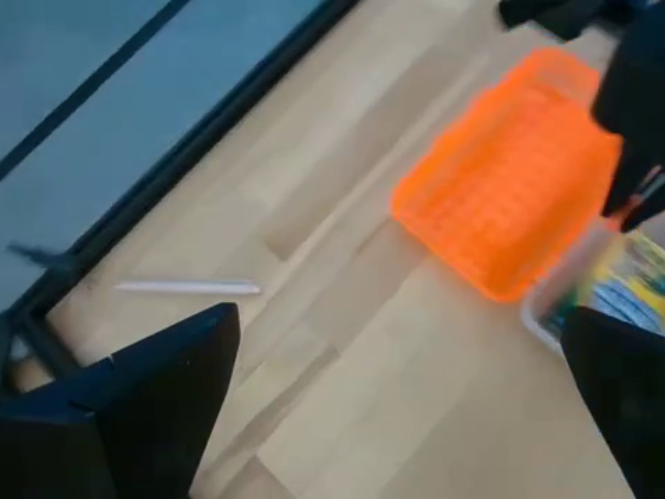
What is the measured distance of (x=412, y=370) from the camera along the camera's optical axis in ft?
1.191

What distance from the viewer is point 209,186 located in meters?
0.453

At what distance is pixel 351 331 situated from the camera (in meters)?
0.382

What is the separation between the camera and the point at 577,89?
400 mm

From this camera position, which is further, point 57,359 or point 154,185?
point 154,185

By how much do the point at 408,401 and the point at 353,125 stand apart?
0.264 m

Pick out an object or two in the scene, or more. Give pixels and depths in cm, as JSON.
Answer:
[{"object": "thin white stick", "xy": [189, 286], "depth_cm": 42.1}]

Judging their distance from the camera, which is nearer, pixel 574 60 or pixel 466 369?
pixel 466 369

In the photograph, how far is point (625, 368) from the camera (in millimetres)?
80

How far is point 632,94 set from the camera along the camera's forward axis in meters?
0.136

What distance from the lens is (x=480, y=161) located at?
0.403 meters

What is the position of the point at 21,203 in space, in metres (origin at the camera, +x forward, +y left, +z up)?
(1.540, 1.031, 0.154)

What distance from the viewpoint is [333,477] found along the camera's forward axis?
0.349 meters

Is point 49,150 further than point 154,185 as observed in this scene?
Yes

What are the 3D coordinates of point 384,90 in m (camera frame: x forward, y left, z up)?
(0.453, -0.053, 0.161)

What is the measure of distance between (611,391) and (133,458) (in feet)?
0.285

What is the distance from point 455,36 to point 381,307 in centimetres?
29.2

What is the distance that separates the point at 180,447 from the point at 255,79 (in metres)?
0.439
